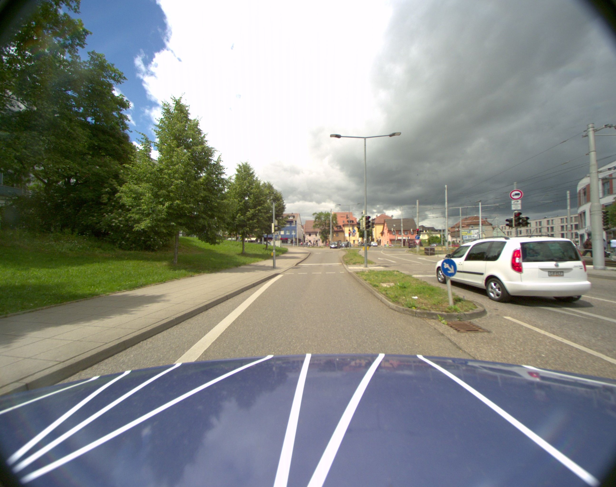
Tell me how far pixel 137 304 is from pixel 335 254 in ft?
88.9

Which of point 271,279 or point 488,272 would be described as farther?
point 271,279

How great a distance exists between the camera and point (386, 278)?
383 inches

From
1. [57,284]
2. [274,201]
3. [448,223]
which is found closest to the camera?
[57,284]

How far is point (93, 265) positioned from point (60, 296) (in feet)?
18.4

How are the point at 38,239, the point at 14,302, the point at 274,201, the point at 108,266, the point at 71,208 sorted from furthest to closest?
the point at 274,201
the point at 71,208
the point at 38,239
the point at 108,266
the point at 14,302

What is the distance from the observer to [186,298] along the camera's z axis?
6.29 metres

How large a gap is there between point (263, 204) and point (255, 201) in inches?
28.0

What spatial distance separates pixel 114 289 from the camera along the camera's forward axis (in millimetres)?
6816

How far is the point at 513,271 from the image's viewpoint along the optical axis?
4.94m

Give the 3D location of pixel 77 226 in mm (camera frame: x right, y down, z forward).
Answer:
(-16594, -1432, 15518)

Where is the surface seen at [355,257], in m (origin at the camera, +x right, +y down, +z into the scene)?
(5.06, 1.27, 23.72)

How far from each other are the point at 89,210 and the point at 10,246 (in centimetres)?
454

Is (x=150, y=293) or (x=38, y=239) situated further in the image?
(x=38, y=239)

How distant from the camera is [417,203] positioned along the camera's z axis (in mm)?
29123

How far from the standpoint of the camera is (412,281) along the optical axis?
9141 mm

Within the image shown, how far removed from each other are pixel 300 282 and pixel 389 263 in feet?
39.2

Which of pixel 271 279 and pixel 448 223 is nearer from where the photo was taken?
pixel 271 279

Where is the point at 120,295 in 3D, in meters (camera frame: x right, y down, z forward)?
(-5.63, 1.48, 6.43)

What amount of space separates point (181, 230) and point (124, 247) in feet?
23.6

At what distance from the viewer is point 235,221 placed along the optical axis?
68.1 feet

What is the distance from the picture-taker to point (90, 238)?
47.5 ft

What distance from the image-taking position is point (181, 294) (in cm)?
681
